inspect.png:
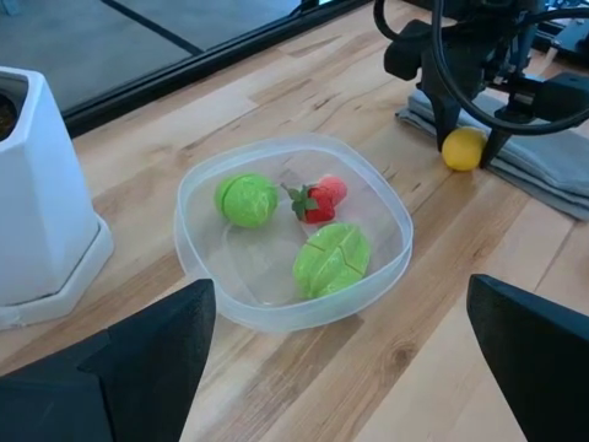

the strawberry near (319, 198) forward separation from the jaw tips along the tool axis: 9.5 in
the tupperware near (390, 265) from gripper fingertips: 7.1 in
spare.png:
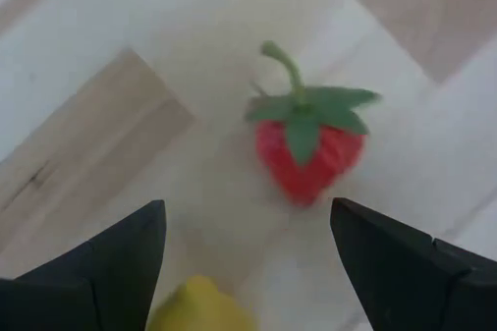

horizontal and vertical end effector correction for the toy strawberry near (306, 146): 0.6 in right, 1.0 in up
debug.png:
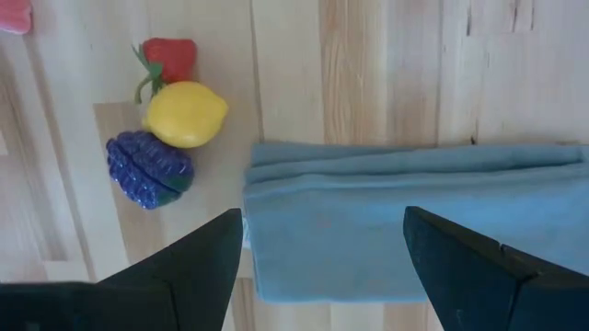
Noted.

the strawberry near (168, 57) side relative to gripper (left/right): Left
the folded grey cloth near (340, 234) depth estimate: 8.6 in
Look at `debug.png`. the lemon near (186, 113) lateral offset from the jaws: 3.1 in left
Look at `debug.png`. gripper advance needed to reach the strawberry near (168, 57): 4.1 in
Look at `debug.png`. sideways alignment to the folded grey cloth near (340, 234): 0.9 in right
